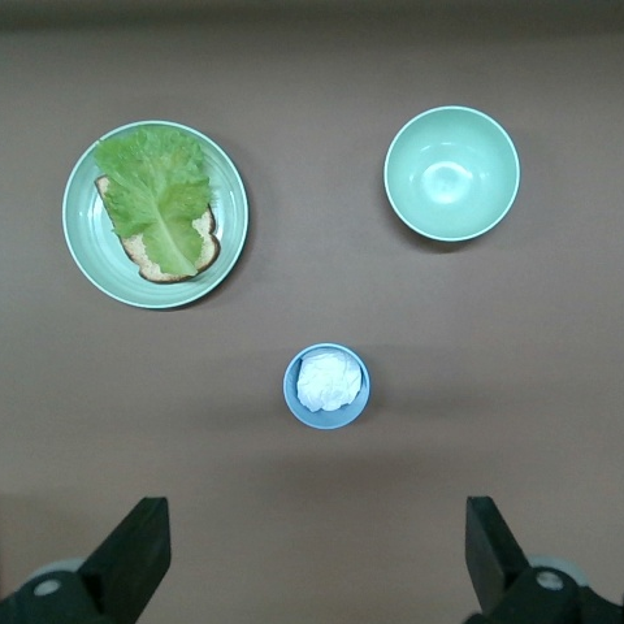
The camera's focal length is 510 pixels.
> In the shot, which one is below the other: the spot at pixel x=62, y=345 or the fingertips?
The fingertips.
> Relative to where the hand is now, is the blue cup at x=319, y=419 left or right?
Left.
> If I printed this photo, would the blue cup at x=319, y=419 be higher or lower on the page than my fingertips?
Higher.
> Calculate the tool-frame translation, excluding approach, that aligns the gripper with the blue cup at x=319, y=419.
Left: 0.9 inches and down: 2.9 inches.
